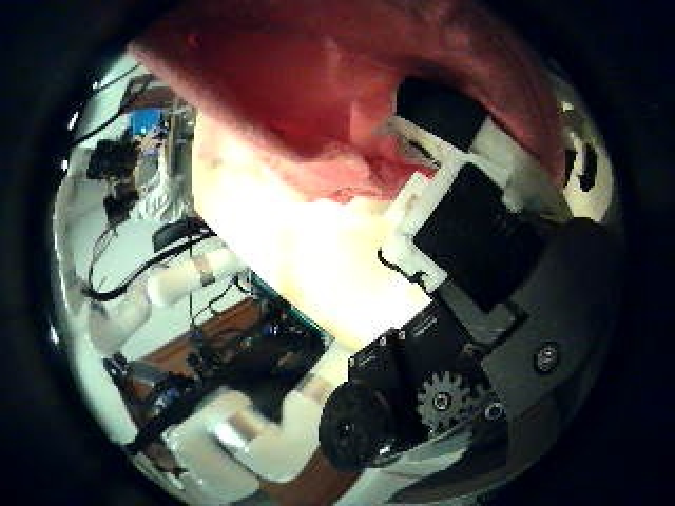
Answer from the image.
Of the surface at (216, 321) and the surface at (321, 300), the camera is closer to the surface at (321, 300).
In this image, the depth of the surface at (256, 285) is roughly 52.6 cm.
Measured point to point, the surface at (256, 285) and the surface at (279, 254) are 29.9 cm apart.
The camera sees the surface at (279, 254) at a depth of 30.8 cm.
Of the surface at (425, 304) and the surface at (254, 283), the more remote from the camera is the surface at (254, 283).
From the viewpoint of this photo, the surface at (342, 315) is 26.3 cm away.
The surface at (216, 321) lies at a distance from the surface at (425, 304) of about 188.5 cm.
